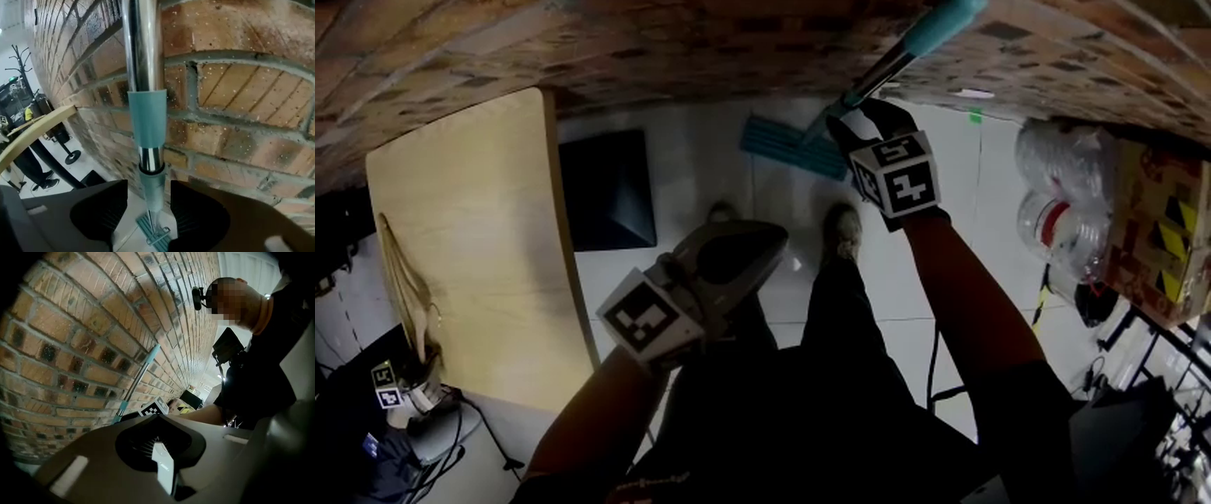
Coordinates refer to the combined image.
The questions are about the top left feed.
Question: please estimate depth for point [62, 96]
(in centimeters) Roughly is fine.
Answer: 43

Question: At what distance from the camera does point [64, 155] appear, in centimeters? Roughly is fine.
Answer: 159

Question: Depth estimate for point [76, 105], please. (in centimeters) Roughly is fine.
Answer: 33

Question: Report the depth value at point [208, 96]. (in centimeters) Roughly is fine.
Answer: 9

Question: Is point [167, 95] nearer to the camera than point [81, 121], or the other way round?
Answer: point [167, 95]

